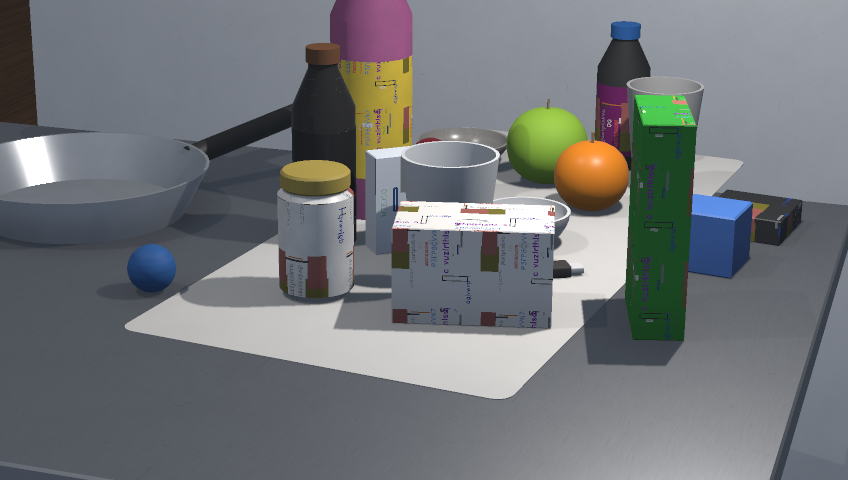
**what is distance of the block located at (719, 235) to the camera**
approx. 1.44 m

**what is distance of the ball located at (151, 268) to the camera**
approx. 1.38 m

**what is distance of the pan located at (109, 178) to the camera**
approx. 1.70 m

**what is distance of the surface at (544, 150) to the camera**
approx. 1.66 m

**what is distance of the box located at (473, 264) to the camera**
approx. 1.32 m

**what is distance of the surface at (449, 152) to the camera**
approx. 1.46 m

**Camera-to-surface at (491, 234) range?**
approx. 1.31 m

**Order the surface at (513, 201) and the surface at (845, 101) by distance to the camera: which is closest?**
the surface at (513, 201)

